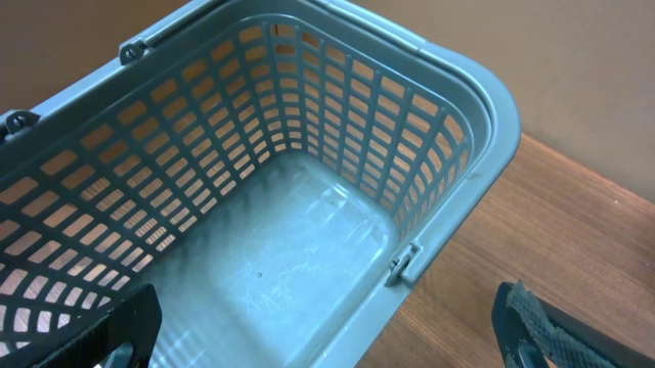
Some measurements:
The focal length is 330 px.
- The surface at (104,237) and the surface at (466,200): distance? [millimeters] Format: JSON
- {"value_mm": 377}
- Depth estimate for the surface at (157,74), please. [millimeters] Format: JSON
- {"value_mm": 308}
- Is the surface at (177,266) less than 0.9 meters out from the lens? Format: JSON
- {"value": true}
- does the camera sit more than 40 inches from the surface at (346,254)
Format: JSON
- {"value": false}
